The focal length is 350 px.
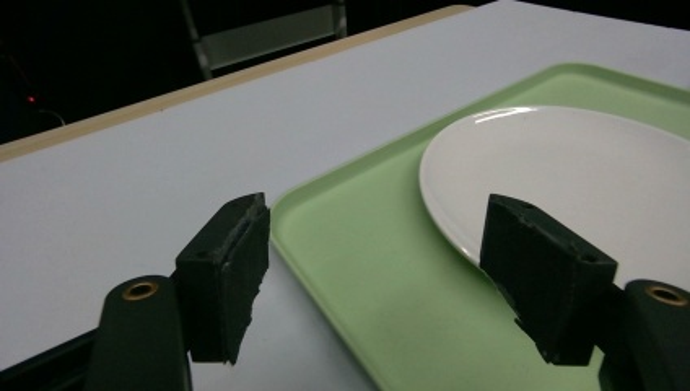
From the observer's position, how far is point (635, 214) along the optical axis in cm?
23.7

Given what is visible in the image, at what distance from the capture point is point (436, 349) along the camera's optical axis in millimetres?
180

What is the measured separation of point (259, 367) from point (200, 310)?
0.430ft

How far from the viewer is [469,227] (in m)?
0.236

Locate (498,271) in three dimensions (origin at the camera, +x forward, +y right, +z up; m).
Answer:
(0.095, 0.041, -0.020)

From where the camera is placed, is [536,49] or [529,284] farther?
[536,49]

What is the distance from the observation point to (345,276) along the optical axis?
21.6 cm

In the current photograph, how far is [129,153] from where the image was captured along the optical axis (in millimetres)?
335

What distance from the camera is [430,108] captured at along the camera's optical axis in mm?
361

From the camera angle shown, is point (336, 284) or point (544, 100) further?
point (544, 100)

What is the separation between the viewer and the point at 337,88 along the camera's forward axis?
404 millimetres

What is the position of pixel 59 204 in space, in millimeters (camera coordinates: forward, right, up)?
(288, -235, -7)

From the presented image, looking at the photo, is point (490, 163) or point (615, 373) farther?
point (490, 163)

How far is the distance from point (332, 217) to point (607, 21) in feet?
1.739

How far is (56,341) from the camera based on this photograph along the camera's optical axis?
0.201 meters

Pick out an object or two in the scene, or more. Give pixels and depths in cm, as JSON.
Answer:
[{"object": "plate", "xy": [570, 163], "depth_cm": 27.8}]

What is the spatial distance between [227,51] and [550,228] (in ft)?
5.843

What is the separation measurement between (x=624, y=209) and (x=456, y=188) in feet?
0.367
